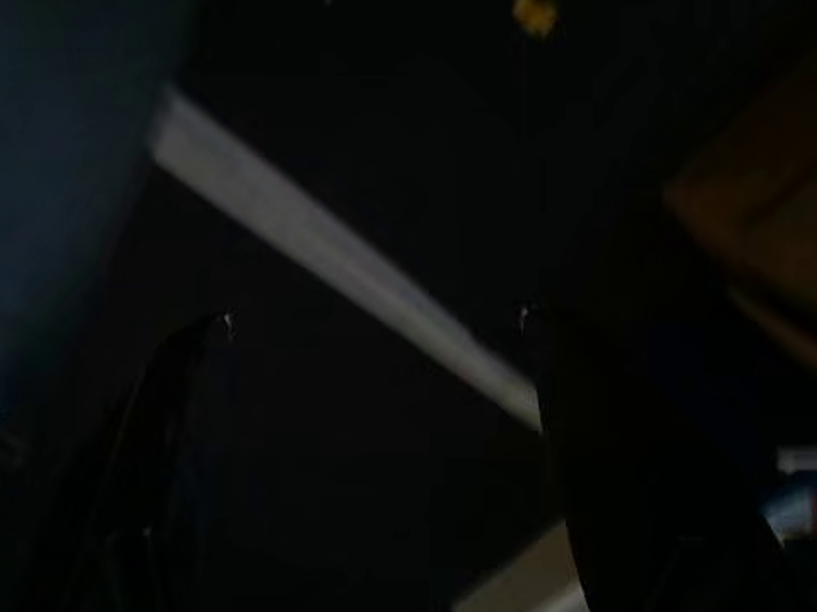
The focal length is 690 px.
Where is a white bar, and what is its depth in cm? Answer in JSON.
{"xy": [320, 250], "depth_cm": 59.0}
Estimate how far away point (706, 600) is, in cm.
6.7
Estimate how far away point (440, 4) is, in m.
0.528
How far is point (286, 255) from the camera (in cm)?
58.4
